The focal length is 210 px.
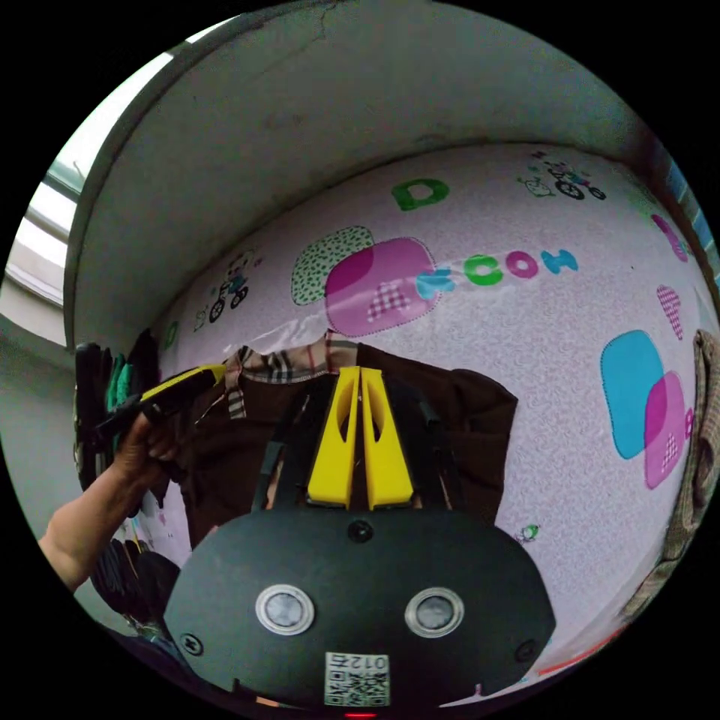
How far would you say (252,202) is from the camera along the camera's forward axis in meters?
0.34

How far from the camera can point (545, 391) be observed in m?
0.14

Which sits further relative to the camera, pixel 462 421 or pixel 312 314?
pixel 312 314

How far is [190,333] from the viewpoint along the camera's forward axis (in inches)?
16.02

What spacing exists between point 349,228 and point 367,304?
15.6cm

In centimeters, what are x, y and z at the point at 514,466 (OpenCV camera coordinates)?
(13.2, 8.7, 14.0)

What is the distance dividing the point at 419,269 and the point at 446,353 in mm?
105

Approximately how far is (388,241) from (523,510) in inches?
13.29

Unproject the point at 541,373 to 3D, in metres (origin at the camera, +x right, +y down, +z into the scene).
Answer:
(0.165, 0.007, 0.149)

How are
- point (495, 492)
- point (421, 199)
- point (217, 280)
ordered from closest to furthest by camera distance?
point (495, 492) < point (421, 199) < point (217, 280)

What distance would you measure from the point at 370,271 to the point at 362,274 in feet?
0.04

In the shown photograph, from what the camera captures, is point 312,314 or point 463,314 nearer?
point 463,314

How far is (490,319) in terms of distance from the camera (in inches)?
7.07

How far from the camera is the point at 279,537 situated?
0.132 feet

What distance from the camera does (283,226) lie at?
0.37m

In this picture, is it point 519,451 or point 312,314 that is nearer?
point 519,451

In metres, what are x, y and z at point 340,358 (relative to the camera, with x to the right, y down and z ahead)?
(-0.022, -0.008, 0.215)

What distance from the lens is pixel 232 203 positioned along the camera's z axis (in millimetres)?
329

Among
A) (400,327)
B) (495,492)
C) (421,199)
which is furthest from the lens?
(421,199)

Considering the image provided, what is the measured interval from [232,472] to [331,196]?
516 millimetres

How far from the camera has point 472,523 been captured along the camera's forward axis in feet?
0.14

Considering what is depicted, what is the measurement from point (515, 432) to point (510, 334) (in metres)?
0.09

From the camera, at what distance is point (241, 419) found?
0.834 feet
